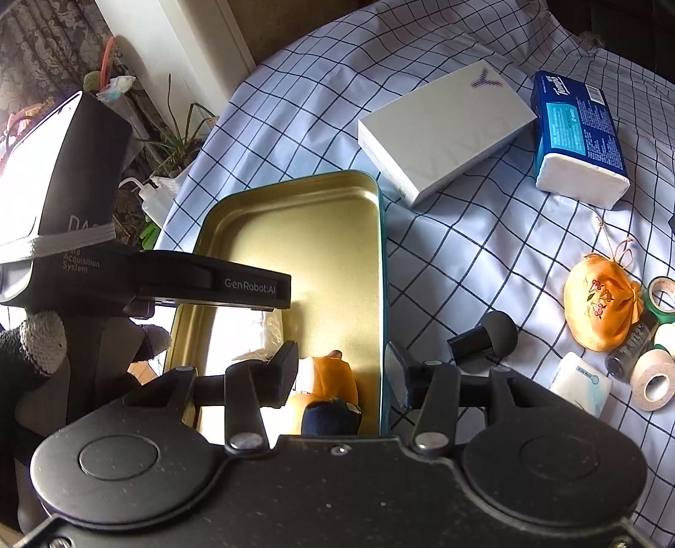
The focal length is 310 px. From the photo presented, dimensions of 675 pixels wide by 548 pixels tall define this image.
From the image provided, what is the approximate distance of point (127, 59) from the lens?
0.51m

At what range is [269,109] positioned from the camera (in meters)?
0.37

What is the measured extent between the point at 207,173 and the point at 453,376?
40.9 centimetres

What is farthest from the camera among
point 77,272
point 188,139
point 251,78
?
point 188,139

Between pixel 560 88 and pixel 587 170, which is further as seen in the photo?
pixel 560 88

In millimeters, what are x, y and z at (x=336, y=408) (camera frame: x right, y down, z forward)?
(-2, 83, 183)

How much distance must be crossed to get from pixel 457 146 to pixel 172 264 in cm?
25.7

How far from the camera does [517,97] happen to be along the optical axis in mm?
264

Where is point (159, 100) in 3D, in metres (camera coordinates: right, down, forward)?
(-0.425, -0.410, 0.567)

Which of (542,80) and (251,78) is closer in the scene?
(542,80)

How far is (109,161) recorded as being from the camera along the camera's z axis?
0.283ft

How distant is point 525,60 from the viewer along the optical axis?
0.44 m

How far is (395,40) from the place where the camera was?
36.1 cm

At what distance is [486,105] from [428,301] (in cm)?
21.0

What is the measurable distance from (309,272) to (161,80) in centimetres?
55.3

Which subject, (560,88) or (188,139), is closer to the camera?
(560,88)

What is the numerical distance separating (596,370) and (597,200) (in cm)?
17.7

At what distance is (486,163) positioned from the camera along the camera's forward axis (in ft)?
0.99

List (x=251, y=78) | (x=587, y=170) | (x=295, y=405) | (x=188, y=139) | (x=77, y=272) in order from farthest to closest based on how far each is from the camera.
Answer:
(x=188, y=139), (x=251, y=78), (x=587, y=170), (x=295, y=405), (x=77, y=272)

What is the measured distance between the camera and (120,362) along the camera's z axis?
4.74 inches

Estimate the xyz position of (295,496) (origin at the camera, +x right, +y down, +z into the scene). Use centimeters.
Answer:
(-0.7, 3.7, 4.3)

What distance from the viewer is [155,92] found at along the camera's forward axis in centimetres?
54.7

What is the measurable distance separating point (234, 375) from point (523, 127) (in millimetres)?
345
